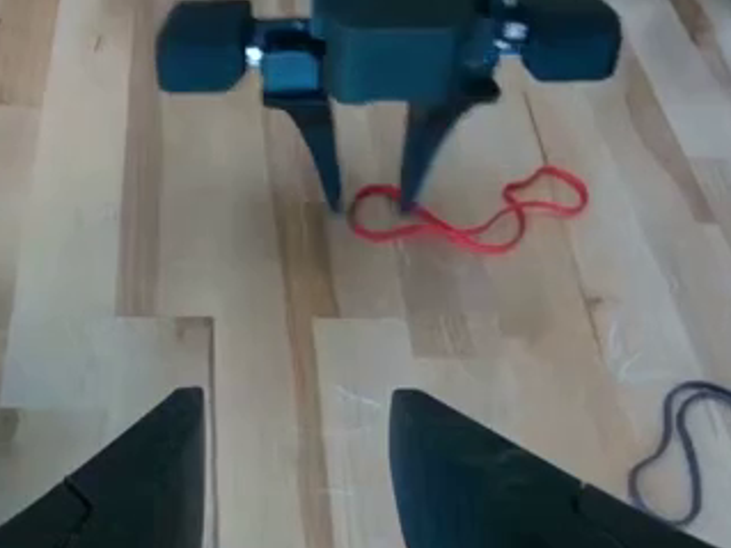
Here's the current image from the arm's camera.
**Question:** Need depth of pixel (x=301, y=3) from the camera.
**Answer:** Approximately 46.0 cm.

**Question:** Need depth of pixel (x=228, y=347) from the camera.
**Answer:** Approximately 31.5 cm.

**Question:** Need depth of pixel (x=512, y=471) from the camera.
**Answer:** Approximately 8.1 cm.

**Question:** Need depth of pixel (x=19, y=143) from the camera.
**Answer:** Approximately 35.2 cm.

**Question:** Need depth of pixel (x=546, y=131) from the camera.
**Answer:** Approximately 43.7 cm.

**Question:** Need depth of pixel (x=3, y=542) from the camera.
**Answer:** Approximately 5.7 cm.

